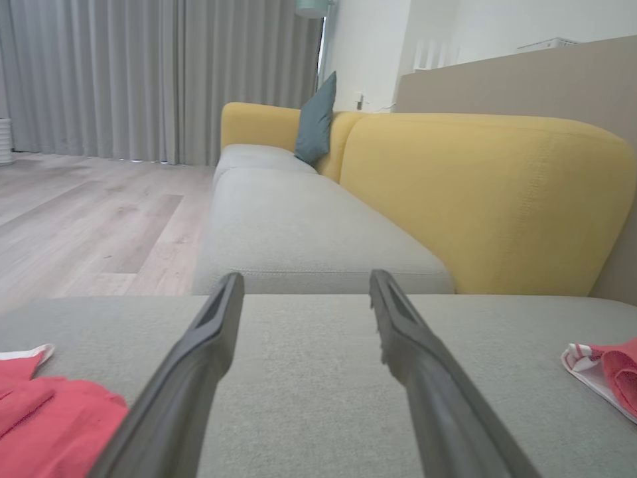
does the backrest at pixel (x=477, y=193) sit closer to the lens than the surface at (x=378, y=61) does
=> yes
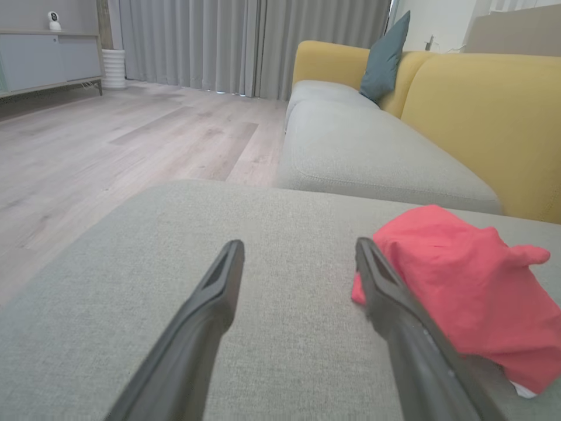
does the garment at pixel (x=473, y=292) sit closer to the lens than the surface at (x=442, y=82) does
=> yes
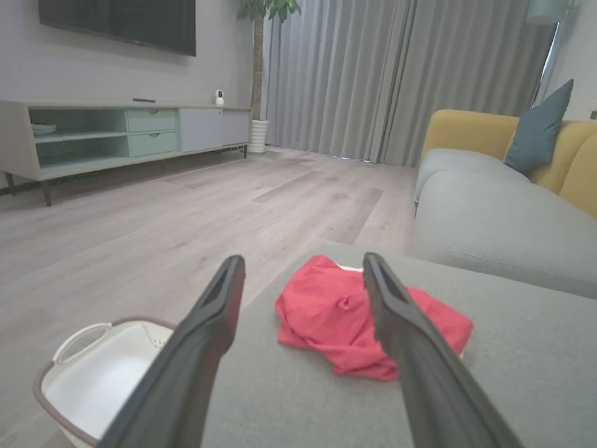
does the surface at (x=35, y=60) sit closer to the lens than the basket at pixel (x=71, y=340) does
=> no
